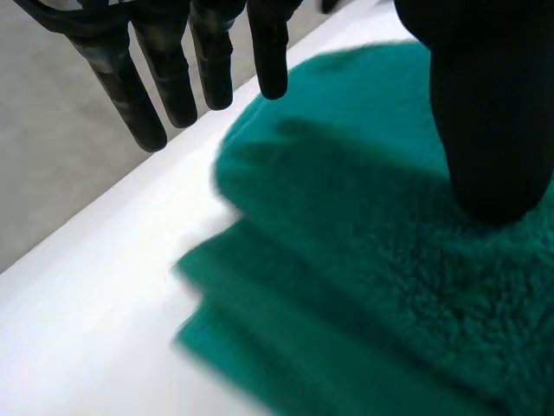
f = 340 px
Along the optical axis, the spot at pixel (43, 320) is offset behind the spot at pixel (172, 292) by 7.0cm.
Looking through the camera, the spot at pixel (26, 92) is about 47.8cm away.
The distance between the lens and the spot at pixel (171, 269) is 24.1cm.
Of the spot at pixel (111, 391) and the spot at pixel (331, 35), the more remote from the camera is the spot at pixel (331, 35).
The spot at pixel (167, 344) appears at a camera distance of 18.7cm.
The vector from the spot at pixel (172, 292) to the spot at pixel (167, 344) has a length of 3.9cm.
